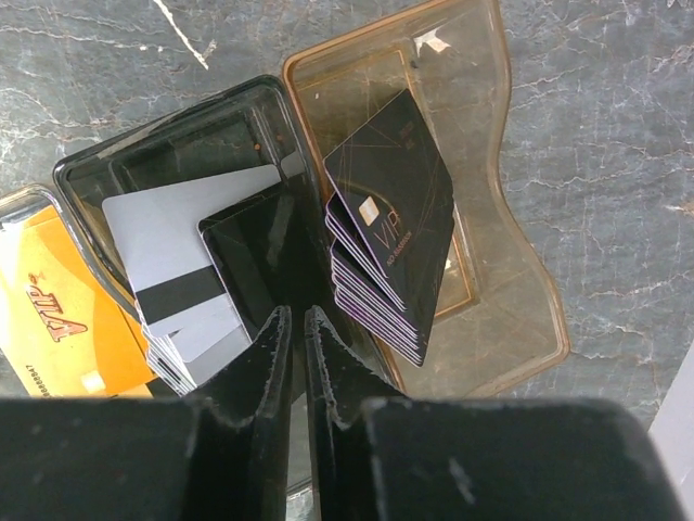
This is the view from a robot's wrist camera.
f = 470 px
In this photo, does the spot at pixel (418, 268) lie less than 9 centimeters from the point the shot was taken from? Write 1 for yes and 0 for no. 0
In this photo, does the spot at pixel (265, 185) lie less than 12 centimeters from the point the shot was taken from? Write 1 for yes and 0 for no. 0
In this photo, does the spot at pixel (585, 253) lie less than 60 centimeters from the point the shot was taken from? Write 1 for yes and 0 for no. 1
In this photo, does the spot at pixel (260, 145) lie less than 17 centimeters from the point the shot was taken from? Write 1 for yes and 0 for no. 0
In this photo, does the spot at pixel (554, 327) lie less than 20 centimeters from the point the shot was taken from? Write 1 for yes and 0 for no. 0
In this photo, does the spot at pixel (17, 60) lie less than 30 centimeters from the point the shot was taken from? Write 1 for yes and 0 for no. 1
